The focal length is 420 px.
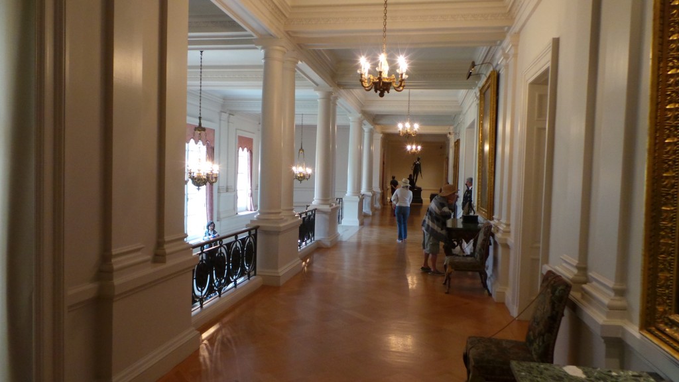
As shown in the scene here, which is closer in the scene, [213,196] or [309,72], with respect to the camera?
[309,72]

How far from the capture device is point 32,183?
244 cm

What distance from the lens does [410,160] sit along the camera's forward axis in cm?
2967

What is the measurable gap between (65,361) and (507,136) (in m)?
5.34

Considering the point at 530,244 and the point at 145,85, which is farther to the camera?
the point at 530,244

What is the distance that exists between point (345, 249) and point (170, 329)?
6183 mm

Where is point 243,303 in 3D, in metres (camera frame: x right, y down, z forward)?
(-1.26, 1.47, 5.49)

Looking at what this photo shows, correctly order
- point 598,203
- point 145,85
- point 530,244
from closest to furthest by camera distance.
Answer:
point 598,203 → point 145,85 → point 530,244

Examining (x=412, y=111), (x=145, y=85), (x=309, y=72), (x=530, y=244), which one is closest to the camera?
(x=145, y=85)

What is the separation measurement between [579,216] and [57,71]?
138 inches

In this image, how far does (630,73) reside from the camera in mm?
2277

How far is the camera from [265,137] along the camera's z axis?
6426mm

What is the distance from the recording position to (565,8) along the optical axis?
3580 millimetres

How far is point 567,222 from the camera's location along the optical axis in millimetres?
3215

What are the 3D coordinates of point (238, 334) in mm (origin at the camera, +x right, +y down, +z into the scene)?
(-1058, 1503, 4383)

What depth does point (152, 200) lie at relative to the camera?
3385 mm

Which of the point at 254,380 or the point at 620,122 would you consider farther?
the point at 254,380

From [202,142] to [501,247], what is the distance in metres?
10.6

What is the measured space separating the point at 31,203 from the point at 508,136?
5241mm

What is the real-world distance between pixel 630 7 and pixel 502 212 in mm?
3945

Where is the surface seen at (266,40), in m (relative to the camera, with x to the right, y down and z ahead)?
(-1.08, -2.24, 6.24)

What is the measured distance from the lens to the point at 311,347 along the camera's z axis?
4113mm

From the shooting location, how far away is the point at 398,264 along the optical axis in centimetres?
812
